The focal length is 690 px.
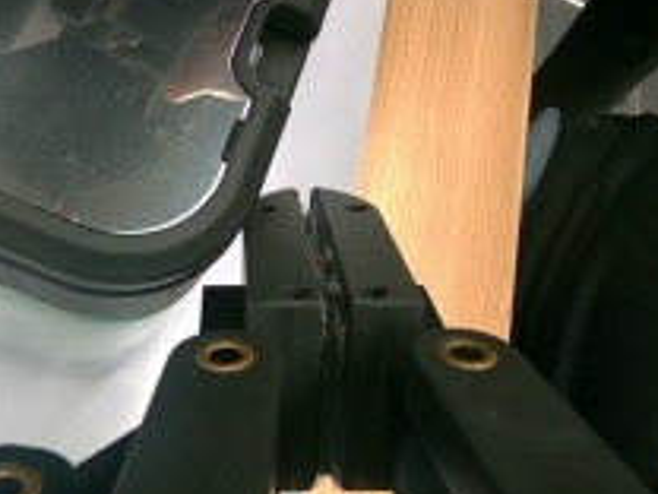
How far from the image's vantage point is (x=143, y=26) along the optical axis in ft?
0.277

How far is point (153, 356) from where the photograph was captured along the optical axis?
0.160 meters

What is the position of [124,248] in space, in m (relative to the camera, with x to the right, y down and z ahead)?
(-0.023, 0.000, 0.075)

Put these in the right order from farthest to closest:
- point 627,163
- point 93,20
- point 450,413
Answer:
point 627,163
point 93,20
point 450,413

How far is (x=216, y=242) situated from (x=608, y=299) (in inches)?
8.34

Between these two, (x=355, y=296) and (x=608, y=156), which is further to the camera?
(x=608, y=156)

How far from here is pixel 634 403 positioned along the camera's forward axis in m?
0.236

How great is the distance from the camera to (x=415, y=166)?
21.2 centimetres

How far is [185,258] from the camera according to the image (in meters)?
0.077

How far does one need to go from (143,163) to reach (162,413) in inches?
1.28

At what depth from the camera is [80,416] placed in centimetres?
14.9

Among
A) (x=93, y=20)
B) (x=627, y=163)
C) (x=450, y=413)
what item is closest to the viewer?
(x=450, y=413)

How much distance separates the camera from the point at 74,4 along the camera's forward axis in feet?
0.268

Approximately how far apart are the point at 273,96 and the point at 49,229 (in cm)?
3.3

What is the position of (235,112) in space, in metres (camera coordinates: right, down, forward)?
(-0.012, -0.017, 0.085)

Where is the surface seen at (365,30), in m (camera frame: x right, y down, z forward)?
(0.010, -0.066, 0.213)

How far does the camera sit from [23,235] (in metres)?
0.072

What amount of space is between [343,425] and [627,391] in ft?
0.624

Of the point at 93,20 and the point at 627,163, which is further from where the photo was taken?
the point at 627,163

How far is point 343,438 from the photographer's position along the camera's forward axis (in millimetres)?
77

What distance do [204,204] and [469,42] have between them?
177 millimetres

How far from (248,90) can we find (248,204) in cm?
1.7

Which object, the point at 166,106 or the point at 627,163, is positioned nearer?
the point at 166,106
